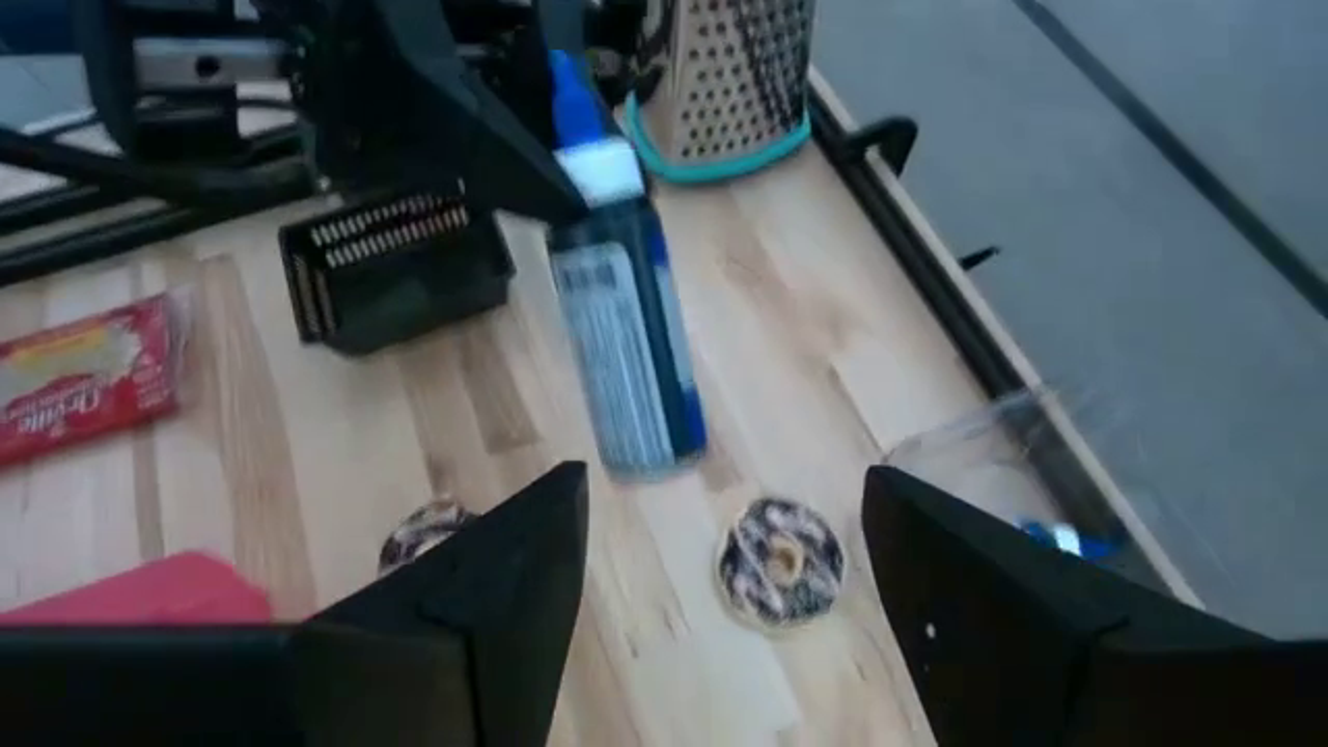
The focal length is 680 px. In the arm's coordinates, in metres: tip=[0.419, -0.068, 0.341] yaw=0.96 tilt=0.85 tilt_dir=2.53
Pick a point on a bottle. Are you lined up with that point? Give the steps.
Bottle: pixel (623, 330)
Spot straight below the gripper: (681, 674)
Error right in the picture ≈ -0.023 m
Error up in the picture ≈ 0.067 m
Picture right, in the arm's axes = (cos(yaw), sin(yaw)) = (cos(0.96), sin(0.96)) = (0.574, 0.819)
Picture up, in the arm's axes = (-sin(yaw), cos(yaw)) = (-0.819, 0.574)
Move = error right × picture right + error up × picture up = -0.023 × (0.574, 0.819) + 0.067 × (-0.819, 0.574) = (-0.068, 0.020) m
Target = tip + move = (0.419, -0.068) + (-0.068, 0.020) = (0.351, -0.048) m
Length of the move = √((-0.068)² + 0.020²) = 0.071 m
Lined up (within 0.02 m)? 0.071 ≥ 0.02, so no
